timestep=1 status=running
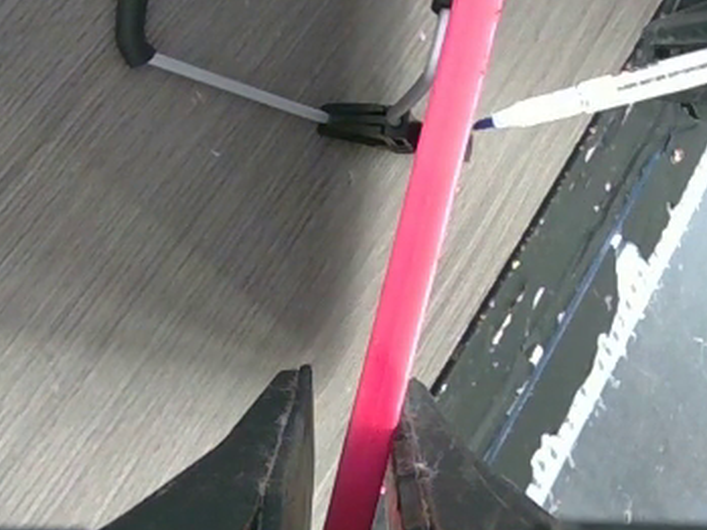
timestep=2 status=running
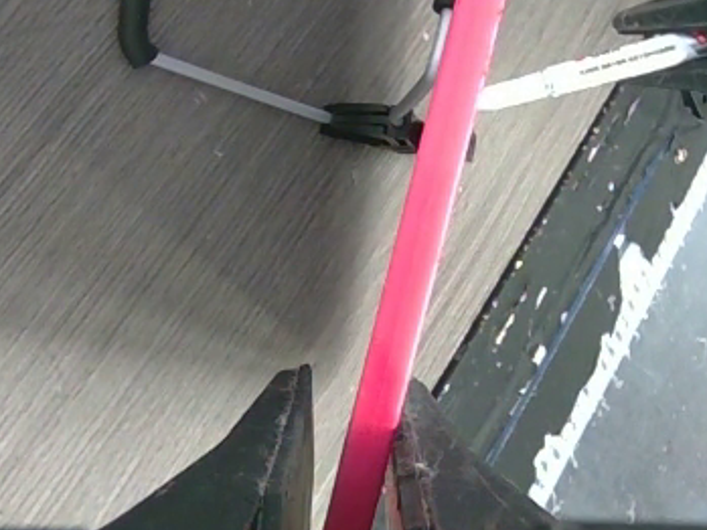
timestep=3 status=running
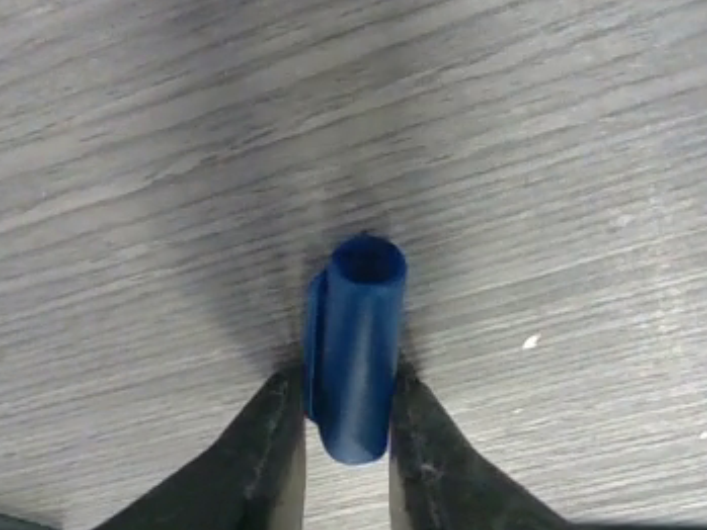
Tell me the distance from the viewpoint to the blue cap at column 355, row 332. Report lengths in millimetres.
126 mm
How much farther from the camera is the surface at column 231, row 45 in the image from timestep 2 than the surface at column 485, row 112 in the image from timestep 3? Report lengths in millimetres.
236 mm
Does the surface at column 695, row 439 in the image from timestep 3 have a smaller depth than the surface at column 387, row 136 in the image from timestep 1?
yes
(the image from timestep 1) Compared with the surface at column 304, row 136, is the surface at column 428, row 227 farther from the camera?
no
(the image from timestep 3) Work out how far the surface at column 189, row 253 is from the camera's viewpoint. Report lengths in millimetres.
125 mm
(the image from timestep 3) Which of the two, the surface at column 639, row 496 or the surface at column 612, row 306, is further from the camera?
the surface at column 639, row 496
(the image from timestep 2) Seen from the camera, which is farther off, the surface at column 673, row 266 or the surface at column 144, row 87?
the surface at column 673, row 266
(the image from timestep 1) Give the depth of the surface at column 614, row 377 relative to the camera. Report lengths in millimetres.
560 mm
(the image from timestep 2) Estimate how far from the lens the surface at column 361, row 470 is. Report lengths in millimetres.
118 mm
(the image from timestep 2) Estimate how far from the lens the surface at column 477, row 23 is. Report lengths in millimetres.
114 mm
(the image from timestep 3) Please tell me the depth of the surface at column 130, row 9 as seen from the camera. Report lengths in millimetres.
99 mm
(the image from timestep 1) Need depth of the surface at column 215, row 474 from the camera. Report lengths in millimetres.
98 mm
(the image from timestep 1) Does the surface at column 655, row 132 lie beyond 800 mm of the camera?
no
